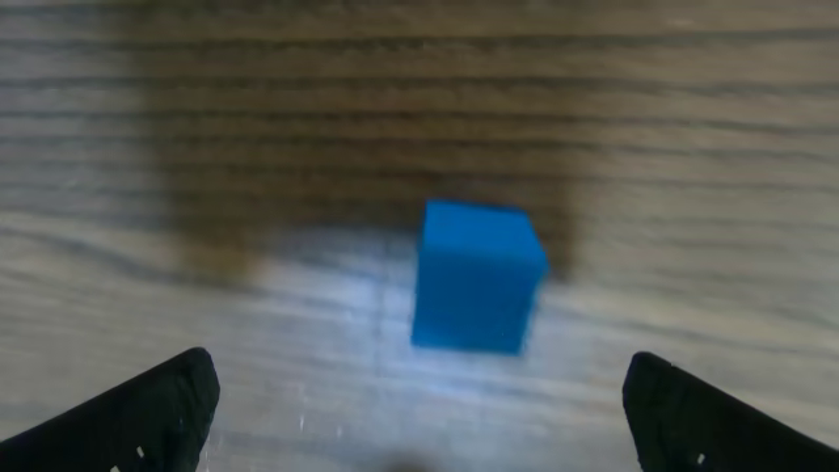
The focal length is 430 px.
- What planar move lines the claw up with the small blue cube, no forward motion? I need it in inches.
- Aiming the tool tip at the small blue cube without moving forward requires 0.4 in to the right and 1.0 in up.
